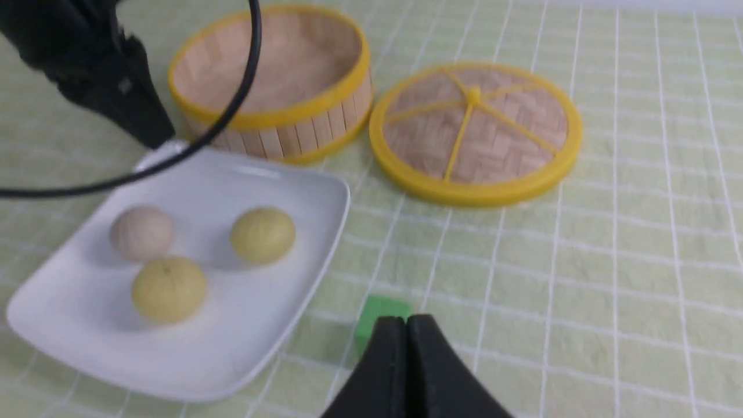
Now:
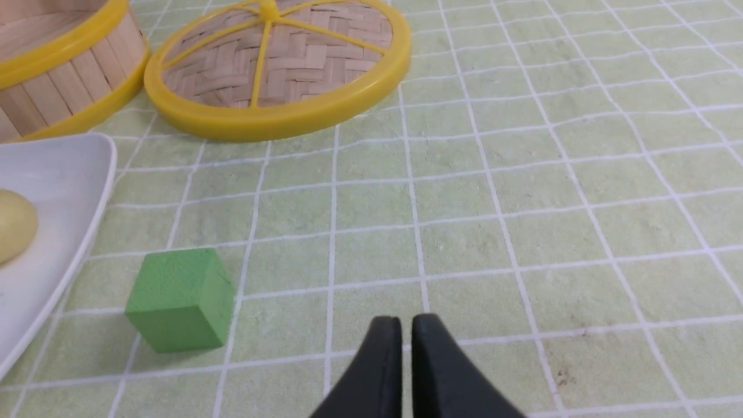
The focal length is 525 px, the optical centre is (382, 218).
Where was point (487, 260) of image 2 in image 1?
[595, 366]
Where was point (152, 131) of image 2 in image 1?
[368, 174]
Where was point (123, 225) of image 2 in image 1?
[343, 252]
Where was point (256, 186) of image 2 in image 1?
[436, 247]
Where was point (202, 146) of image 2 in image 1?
[402, 198]
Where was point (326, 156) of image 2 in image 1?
[491, 236]
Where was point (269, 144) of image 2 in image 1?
[450, 211]
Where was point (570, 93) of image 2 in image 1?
[705, 235]
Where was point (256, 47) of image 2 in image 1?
[457, 128]
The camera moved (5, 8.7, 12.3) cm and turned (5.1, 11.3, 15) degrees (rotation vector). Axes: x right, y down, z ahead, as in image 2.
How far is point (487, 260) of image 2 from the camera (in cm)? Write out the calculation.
Match in image 1: (595, 366)
Lens distortion: small
Without the rotation = (595, 366) rotated by (-5.1, -11.3, -15) degrees = (522, 361)
Parallax in y = 361 - 260 = 101 px
Pixels from centre = 361 - 218 = 143 px
Depth = (focal length · move down - pixels from centre · move ahead) / parallax = (525 · 8.7 - 143 · 12.3) / 101 = (4567.5 - 1758.9) / 101 = 2808.6 / 101 = 27.8 cm
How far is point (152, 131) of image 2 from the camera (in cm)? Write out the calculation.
Match in image 1: (368, 174)
Lens distortion: small
Without the rotation = (368, 174) rotated by (-5.1, -11.3, -15) degrees = (259, 239)
Parallax in y = 239 - 131 = 108 px
Pixels from centre = 239 - 218 = 21 px
Depth = (focal length · move down - pixels from centre · move ahead) / parallax = (525 · 8.7 - 21 · 12.3) / 108 = (4567.5 - 258.3) / 108 = 4309.2 / 108 = 39.9 cm
